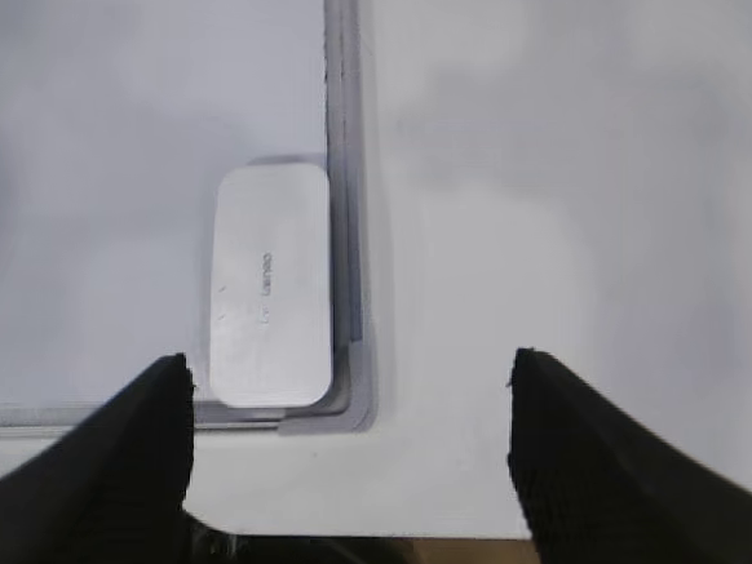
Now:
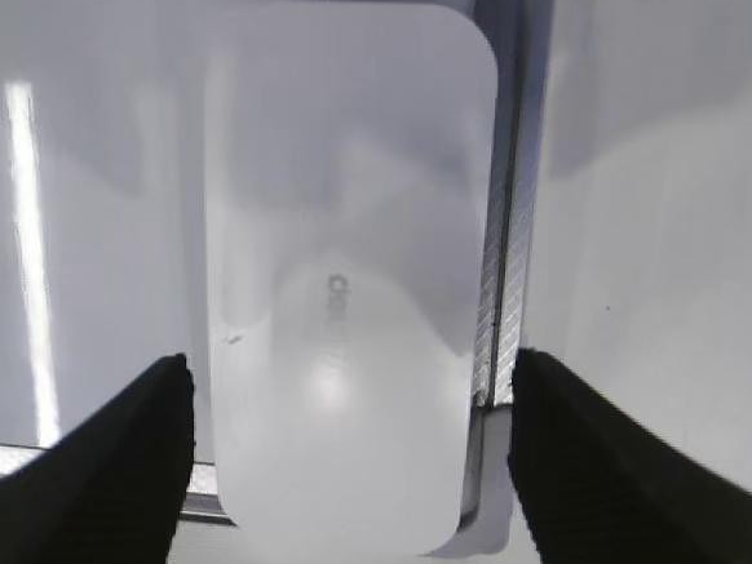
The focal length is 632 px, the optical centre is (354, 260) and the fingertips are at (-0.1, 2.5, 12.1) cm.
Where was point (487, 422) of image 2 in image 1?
[350, 346]
